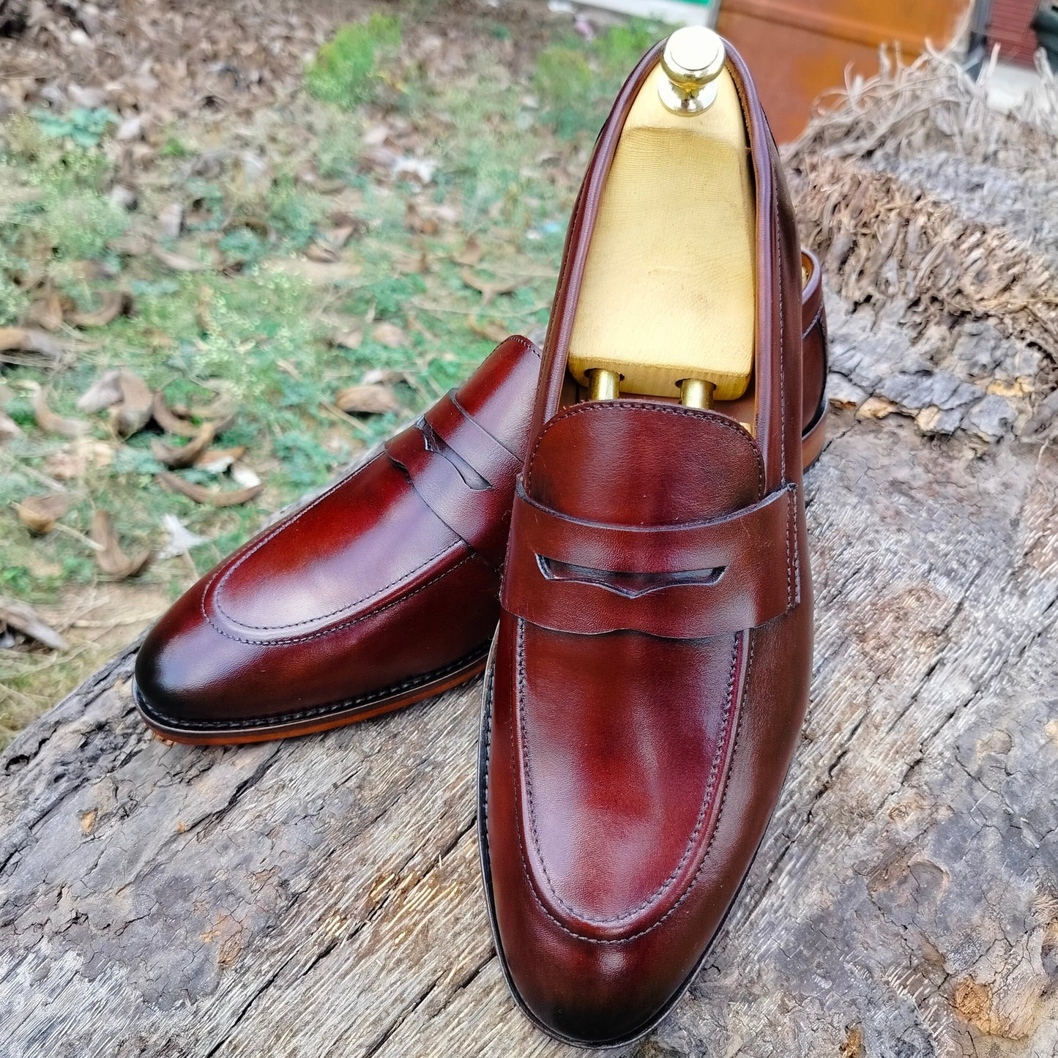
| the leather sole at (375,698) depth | 479 millimeters. |
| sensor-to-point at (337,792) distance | 468 millimeters. |
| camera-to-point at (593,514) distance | 418 millimeters. |
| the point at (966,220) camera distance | 621 millimeters. |
